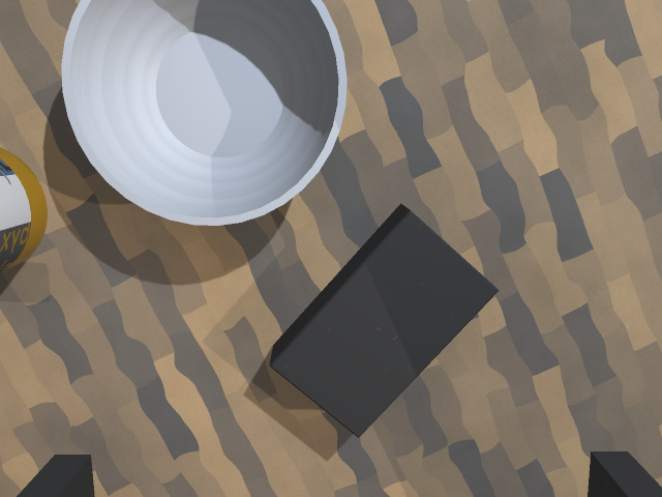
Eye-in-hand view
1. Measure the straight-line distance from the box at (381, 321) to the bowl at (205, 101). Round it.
Between the box at (381, 321) and the bowl at (205, 101), the distance is 5 in.
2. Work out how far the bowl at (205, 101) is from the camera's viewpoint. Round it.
The distance between the lens and the bowl at (205, 101) is 9 in.
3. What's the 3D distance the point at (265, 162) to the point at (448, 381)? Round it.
Measured point to point, the point at (265, 162) and the point at (448, 381) are 5 in apart.
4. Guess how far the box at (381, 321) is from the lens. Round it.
The box at (381, 321) appears at a camera distance of 9 in.
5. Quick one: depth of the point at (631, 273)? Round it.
By my estimate, the point at (631, 273) is 10 in from the camera.
